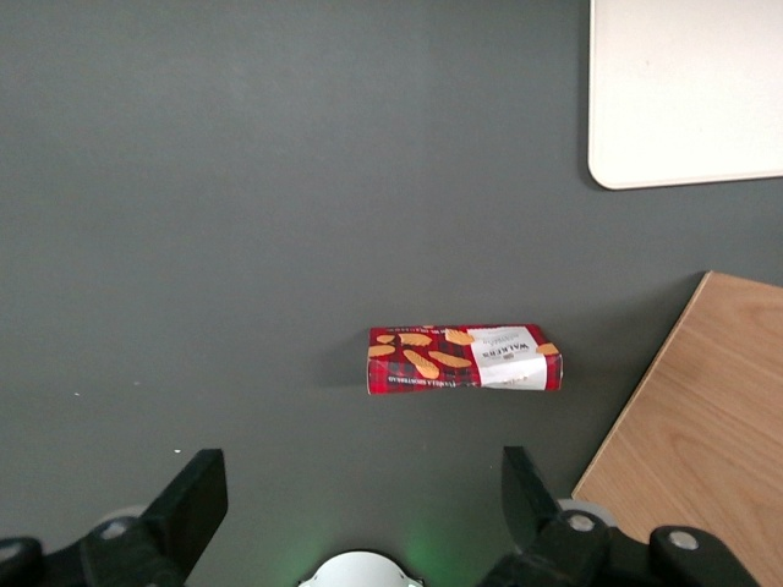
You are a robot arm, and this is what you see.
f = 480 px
With respect to the fingers, the red cookie box @ x=465, y=360 is located on the right.
